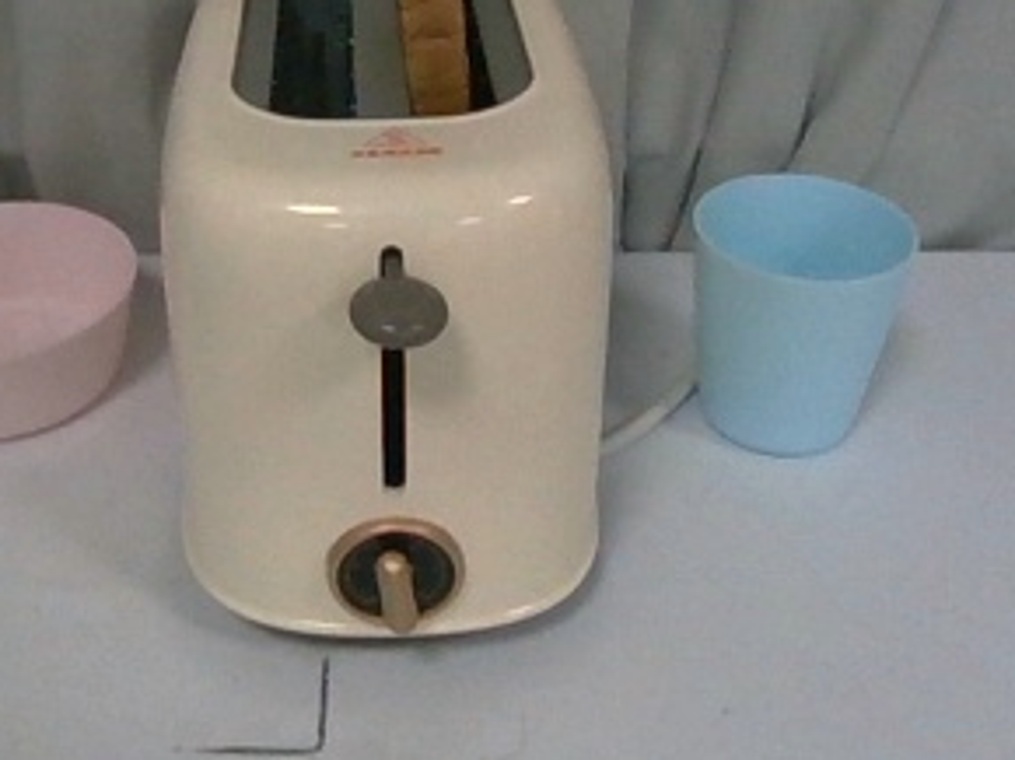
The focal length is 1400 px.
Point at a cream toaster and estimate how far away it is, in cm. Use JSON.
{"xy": [386, 278], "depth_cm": 35.6}
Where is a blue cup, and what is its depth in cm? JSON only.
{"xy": [789, 278], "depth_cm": 46.1}
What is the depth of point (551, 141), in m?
0.38
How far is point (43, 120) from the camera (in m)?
0.58
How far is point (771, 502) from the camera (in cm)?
48.9
